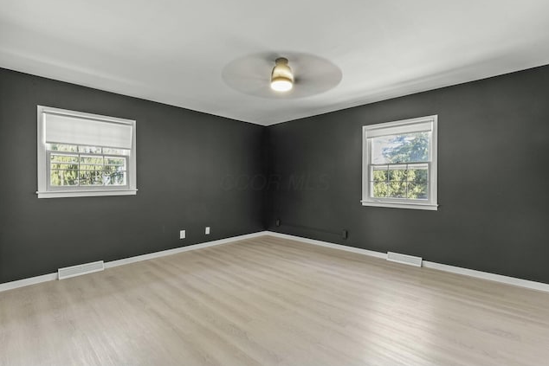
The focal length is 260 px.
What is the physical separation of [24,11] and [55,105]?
1515mm

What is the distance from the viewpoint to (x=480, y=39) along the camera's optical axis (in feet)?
7.67

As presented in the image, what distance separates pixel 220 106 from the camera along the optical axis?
4.49 meters

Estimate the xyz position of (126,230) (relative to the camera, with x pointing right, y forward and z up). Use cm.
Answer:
(-217, 382, -70)

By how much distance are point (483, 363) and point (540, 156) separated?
2.47m

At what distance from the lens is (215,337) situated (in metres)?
1.98

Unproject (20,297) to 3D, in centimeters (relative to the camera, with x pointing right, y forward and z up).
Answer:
(-261, 267, -117)

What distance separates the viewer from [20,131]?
2.98 m

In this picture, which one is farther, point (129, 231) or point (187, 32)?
point (129, 231)

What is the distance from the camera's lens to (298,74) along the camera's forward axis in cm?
310

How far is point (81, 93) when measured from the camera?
3417 millimetres

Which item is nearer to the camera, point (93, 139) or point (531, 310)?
point (531, 310)

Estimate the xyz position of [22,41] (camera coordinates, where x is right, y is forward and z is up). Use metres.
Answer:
(-2.32, 2.39, 1.30)

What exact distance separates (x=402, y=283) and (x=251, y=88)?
10.2ft

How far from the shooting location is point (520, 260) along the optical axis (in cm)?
295

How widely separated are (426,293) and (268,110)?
11.8 ft

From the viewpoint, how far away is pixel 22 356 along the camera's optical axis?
5.80 feet

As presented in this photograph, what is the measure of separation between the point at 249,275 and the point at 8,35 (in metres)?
3.36

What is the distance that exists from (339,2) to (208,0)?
3.12 ft

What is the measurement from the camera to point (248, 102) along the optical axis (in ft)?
13.8

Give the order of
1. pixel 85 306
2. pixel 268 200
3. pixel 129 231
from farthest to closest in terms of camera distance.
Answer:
1. pixel 268 200
2. pixel 129 231
3. pixel 85 306

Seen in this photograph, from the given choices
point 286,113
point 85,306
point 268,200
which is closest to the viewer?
point 85,306

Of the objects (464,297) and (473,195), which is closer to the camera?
(464,297)
